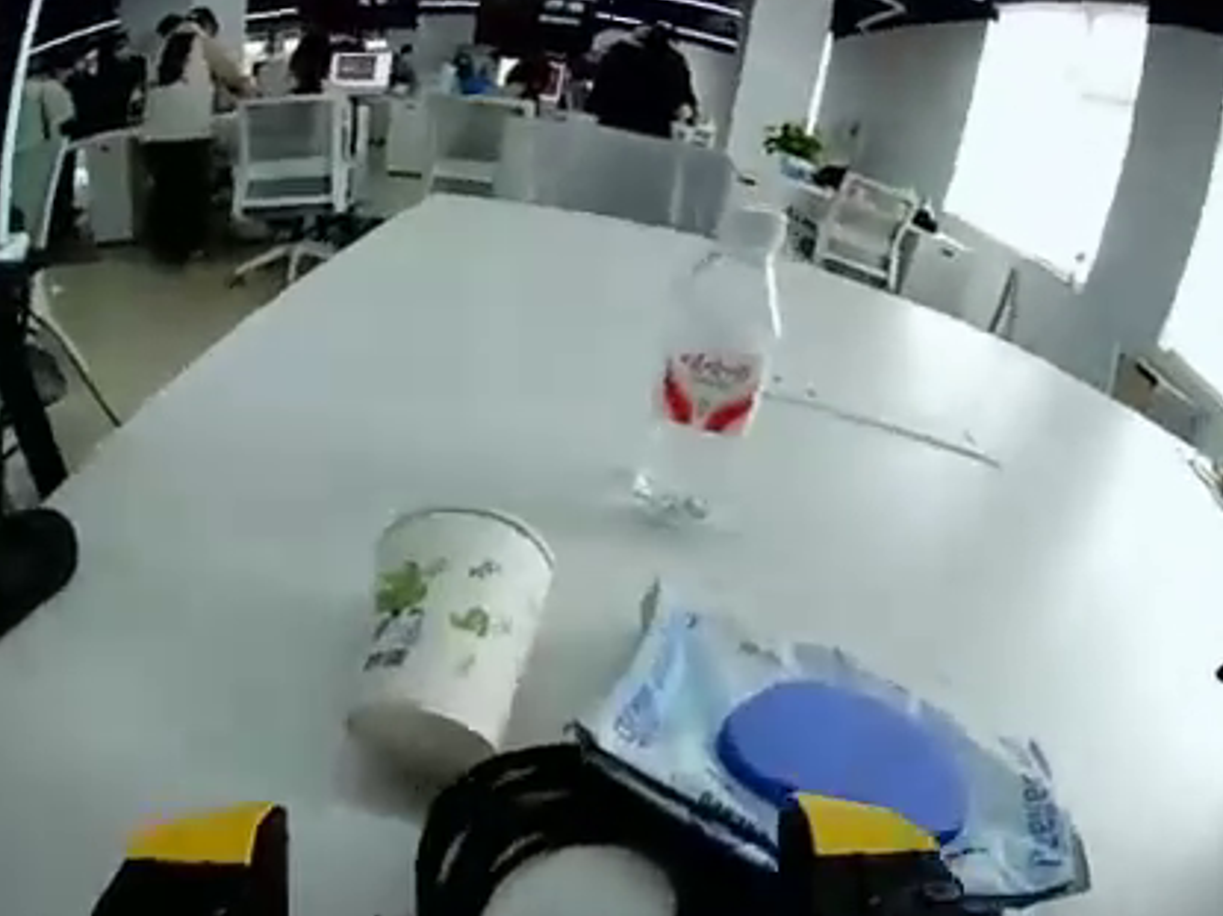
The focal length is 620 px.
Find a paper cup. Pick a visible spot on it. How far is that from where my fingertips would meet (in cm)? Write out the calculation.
Where the fingertips would meet: at (521, 774), depth: about 12.4 cm
Paper cup: at (452, 634), depth: about 19.5 cm
Forward = object depth - fingertip depth = 19.5 - 12.4 = 7.1 cm
Right of the fingertips: about -2.3 cm
Down from the fingertips: about -1.9 cm
Straight-line distance = sqrt(forward^2 + right^2 + down^2) = sqrt(7.1^2 + (-2.3)^2 + (-1.9)^2) = 7.7 cm
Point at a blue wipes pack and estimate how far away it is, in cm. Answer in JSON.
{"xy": [841, 764], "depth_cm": 20.1}
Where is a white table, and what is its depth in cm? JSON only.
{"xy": [313, 366], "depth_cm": 43.5}
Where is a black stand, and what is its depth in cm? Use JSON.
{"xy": [19, 558], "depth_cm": 23.0}
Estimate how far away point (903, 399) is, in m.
0.56
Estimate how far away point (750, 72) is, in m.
3.97
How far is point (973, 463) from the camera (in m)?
0.48
